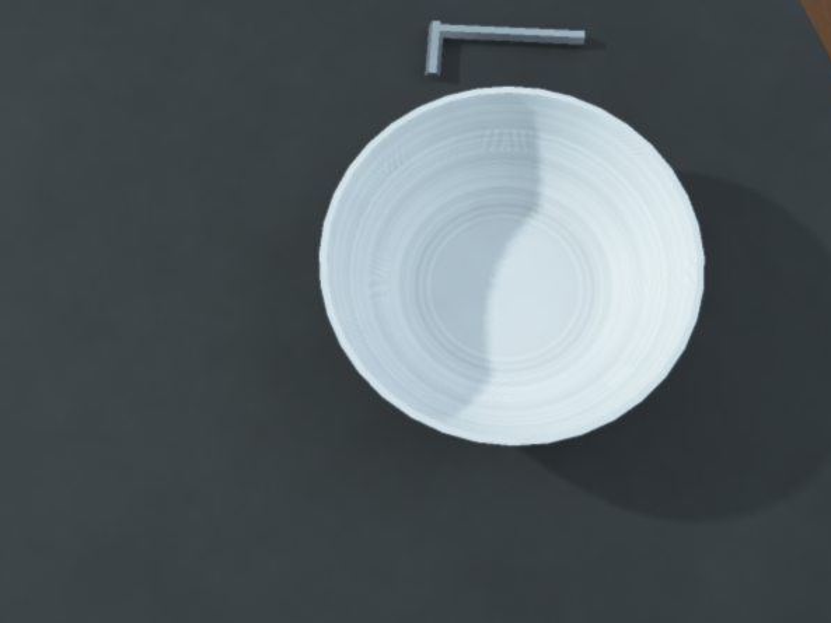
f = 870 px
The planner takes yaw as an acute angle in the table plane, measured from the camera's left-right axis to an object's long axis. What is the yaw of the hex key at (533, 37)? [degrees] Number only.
4
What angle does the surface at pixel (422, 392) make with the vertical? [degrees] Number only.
40
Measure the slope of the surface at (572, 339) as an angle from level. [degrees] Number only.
5
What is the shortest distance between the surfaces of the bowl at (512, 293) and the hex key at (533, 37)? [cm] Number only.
4.9
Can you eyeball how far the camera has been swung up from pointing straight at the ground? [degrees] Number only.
18
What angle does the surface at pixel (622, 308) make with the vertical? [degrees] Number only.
55
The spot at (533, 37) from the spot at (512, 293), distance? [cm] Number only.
14.0
